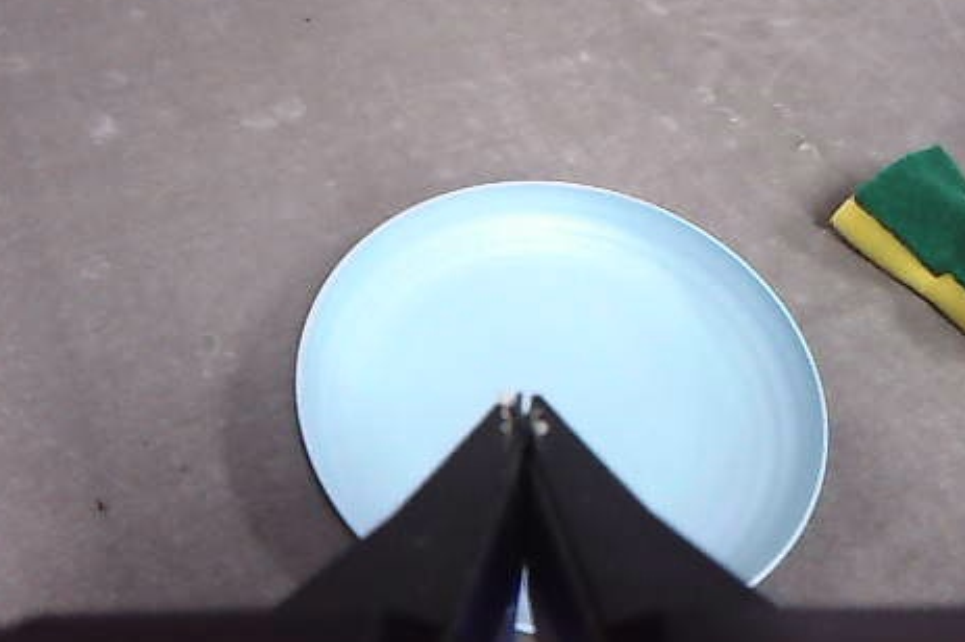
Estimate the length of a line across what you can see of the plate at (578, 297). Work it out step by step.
True size: about 20.6 cm
Edges: (300, 338), (823, 404)
Apparent size = sqrt((823 - 300)^2 + (404 - 338)^2) = 527 px
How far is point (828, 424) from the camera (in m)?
0.393
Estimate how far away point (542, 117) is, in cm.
50.7
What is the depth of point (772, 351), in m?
0.395
